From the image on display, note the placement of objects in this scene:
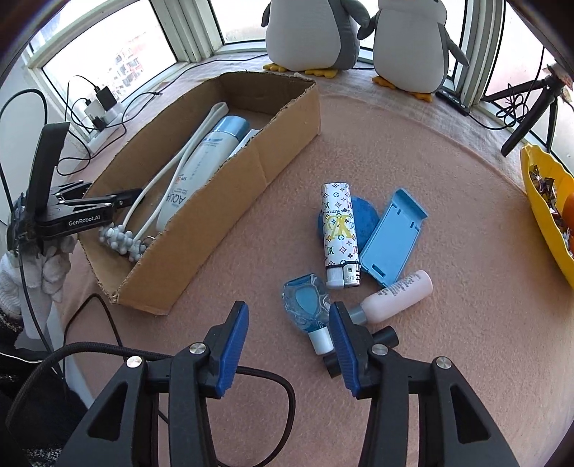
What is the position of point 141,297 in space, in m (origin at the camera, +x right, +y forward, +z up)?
(-0.104, 0.130, -0.034)

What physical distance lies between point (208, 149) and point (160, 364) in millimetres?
187

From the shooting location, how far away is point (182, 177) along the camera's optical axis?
0.185 meters

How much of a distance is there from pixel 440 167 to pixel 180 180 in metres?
0.268

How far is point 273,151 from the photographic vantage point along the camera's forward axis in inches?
6.78

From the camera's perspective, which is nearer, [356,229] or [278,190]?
[356,229]

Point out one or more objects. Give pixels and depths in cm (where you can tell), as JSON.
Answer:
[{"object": "cardboard box", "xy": [201, 223], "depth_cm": 14.9}, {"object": "clear blue bottle", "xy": [308, 305]}, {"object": "long loop handle", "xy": [121, 242], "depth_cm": 15.7}, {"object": "pink bottle", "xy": [394, 296], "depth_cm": 13.3}, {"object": "tripod", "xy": [536, 112]}, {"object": "patterned lighter", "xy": [339, 234], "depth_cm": 15.0}]

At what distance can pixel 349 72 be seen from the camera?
0.293 metres

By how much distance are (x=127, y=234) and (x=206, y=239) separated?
86 mm

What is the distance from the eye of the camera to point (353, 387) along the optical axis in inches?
2.54

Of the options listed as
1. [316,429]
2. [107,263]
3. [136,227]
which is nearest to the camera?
[316,429]

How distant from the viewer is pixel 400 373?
61mm

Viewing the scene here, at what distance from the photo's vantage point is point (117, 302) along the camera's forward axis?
10.9cm

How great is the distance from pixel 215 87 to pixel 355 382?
344 millimetres

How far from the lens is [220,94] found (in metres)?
0.249

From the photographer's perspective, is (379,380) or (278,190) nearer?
(379,380)

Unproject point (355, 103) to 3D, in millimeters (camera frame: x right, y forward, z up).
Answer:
(91, 244, 200)

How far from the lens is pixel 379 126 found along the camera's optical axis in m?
0.221
